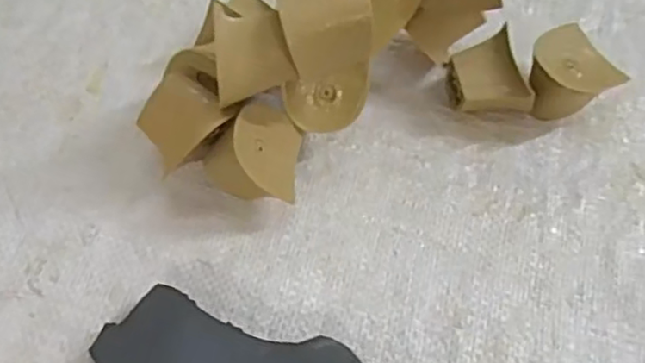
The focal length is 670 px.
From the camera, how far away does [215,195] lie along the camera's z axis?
346 mm

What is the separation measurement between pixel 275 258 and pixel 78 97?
149 mm

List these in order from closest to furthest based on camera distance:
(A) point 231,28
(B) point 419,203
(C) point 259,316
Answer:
(A) point 231,28, (C) point 259,316, (B) point 419,203

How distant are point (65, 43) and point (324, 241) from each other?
0.646ft

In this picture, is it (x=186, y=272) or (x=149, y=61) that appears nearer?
(x=186, y=272)

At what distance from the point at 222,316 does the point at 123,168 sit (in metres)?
0.099

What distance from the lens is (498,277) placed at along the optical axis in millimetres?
341

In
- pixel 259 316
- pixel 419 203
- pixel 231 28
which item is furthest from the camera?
pixel 419 203

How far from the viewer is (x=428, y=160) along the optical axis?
37.0 centimetres

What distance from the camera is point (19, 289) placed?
1.017 ft

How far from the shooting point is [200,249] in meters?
0.333

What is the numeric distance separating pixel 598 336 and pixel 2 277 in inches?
11.35

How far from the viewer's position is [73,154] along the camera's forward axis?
351 millimetres

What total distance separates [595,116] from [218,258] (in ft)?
0.744

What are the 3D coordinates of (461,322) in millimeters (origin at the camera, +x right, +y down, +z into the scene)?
(66, 68, 328)

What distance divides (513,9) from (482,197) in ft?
0.452

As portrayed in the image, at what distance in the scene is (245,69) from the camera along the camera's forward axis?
29.5cm

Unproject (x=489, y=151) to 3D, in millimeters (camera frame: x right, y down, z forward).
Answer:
(91, -17, 376)

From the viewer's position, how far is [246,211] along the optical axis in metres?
0.345

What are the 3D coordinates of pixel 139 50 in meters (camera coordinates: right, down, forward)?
(-0.110, -0.079, 0.390)

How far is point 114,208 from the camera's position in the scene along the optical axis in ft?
1.113

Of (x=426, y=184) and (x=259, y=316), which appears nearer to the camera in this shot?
(x=259, y=316)

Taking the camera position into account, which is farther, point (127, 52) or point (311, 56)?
point (127, 52)
